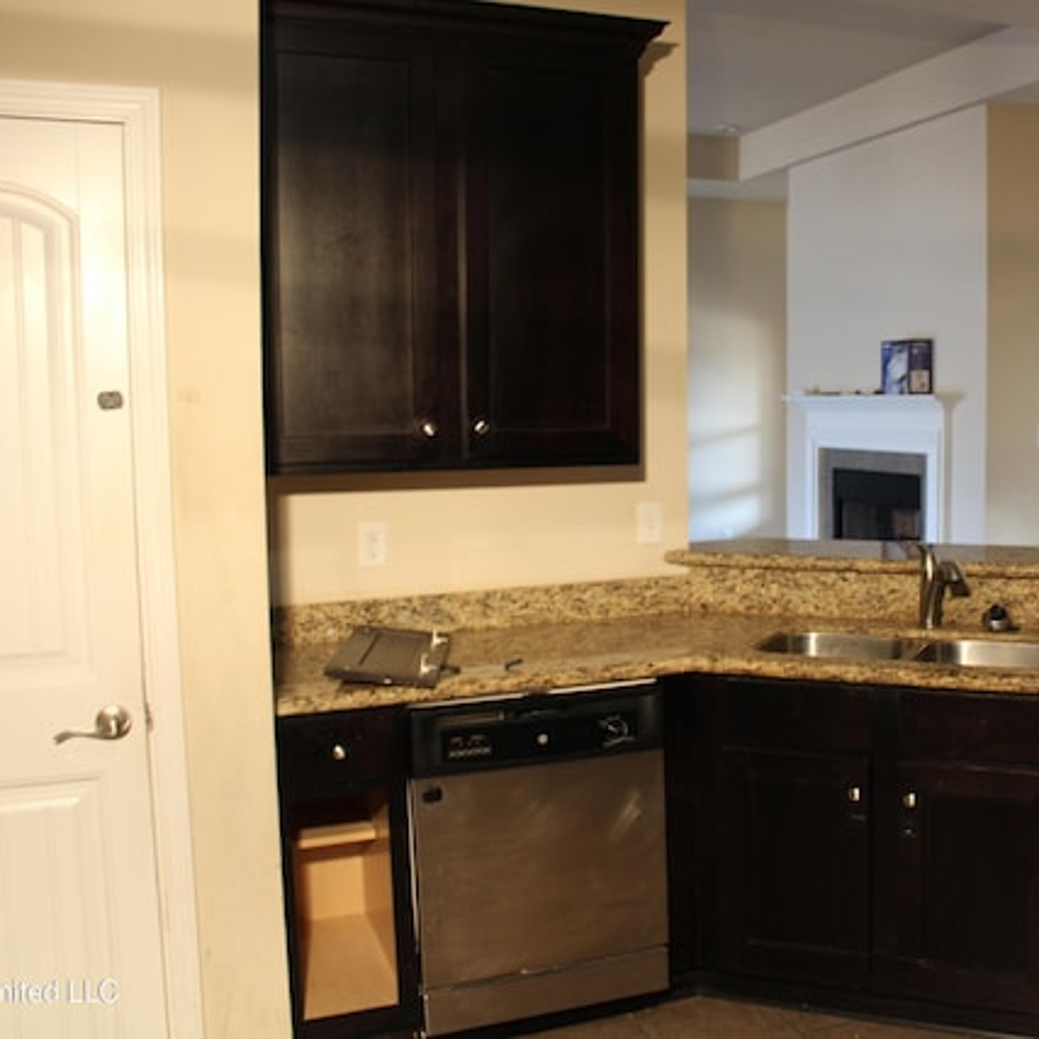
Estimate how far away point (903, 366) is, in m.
6.564
